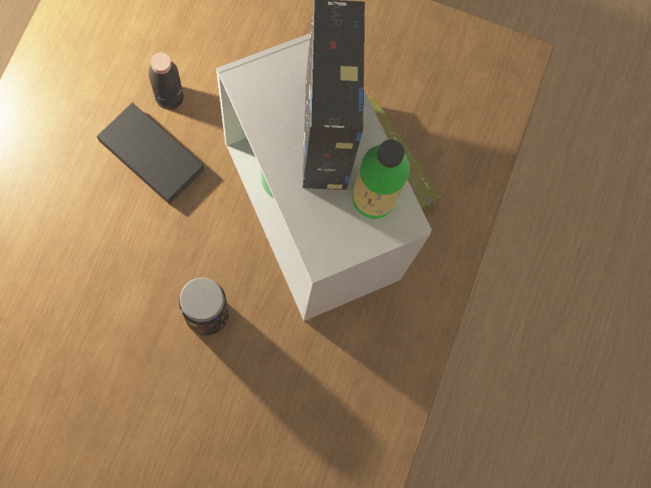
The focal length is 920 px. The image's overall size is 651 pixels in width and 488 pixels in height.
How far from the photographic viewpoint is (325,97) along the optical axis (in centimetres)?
102.0

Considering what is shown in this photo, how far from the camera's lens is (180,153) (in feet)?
4.902

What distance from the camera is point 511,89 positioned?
1588mm

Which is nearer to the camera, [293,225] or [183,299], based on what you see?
[293,225]

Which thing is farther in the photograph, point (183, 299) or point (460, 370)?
point (460, 370)

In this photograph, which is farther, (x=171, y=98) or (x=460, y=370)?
(x=460, y=370)

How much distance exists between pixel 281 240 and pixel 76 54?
476mm

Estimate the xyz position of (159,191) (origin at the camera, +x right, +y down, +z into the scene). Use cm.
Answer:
(-26.5, -8.4, 147.6)

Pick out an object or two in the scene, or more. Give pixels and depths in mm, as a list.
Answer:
- jar (203, 306): 1330 mm
- box (334, 93): 1022 mm
- bottle (165, 81): 1443 mm

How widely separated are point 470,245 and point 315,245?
401 millimetres

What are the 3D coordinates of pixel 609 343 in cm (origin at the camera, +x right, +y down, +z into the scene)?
(69.5, 24.4, 225.3)

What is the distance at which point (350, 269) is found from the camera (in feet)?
3.969

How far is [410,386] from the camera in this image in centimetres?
144.8

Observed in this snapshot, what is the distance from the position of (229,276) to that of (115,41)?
455 millimetres

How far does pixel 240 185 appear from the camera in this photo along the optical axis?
1.514 metres

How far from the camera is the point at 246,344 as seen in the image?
1449 millimetres

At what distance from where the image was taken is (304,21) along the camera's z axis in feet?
5.237

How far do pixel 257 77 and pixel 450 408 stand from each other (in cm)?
118.5
